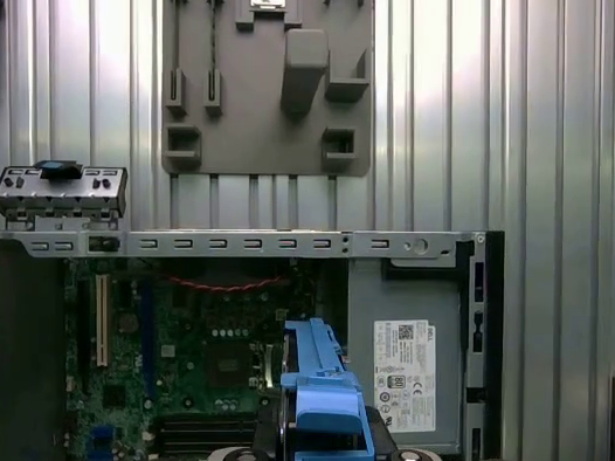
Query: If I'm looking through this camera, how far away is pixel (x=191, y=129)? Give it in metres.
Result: 0.422 m.
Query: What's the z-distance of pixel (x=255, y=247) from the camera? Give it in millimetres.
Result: 294 mm.
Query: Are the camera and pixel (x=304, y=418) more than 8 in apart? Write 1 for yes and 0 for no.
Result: 0
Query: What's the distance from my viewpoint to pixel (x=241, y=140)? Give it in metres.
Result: 0.461 m.
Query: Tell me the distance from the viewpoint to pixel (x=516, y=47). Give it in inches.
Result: 19.5 in.
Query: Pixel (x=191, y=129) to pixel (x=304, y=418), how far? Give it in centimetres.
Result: 34.9 cm.
